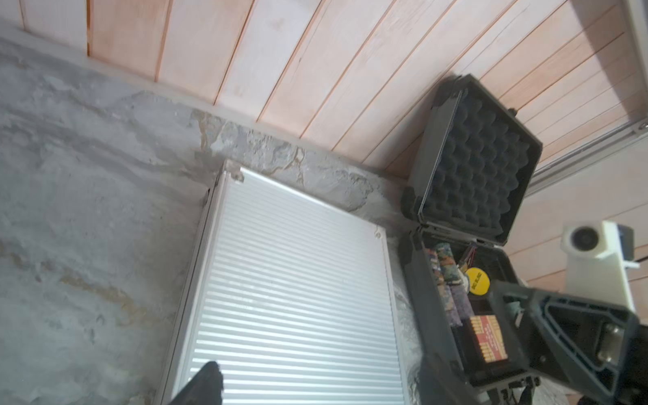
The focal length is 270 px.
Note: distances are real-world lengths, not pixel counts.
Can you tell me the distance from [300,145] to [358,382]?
12.11 inches

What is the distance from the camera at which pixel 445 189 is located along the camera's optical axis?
0.458m

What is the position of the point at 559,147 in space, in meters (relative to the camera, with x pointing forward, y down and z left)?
(0.644, -0.118, -0.547)

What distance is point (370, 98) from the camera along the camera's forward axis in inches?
17.04

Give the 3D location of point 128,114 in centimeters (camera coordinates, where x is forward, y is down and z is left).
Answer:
(28.2, -8.4, 20.0)

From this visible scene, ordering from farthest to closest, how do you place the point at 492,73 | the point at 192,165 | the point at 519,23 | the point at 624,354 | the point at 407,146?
the point at 407,146 → the point at 492,73 → the point at 519,23 → the point at 192,165 → the point at 624,354

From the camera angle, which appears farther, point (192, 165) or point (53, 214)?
point (192, 165)

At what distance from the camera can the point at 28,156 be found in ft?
0.710

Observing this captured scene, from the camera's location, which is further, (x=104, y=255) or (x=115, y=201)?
(x=115, y=201)

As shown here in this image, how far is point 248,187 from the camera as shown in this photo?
0.803ft

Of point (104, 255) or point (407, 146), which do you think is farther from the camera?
point (407, 146)

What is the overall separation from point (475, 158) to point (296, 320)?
423 mm

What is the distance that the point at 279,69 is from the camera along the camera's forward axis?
365mm

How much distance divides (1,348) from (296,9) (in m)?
0.360

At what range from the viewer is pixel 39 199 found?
0.207m

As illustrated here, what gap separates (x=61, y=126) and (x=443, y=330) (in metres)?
0.454

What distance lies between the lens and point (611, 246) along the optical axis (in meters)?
0.224

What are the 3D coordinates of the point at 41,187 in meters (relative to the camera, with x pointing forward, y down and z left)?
(0.211, -0.011, 0.220)

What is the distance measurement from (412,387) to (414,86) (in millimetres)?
395

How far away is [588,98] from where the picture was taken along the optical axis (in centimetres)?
52.0

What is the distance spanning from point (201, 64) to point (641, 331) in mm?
475

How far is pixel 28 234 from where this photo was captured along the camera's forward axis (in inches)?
7.62

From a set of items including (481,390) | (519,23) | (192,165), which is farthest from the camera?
(519,23)
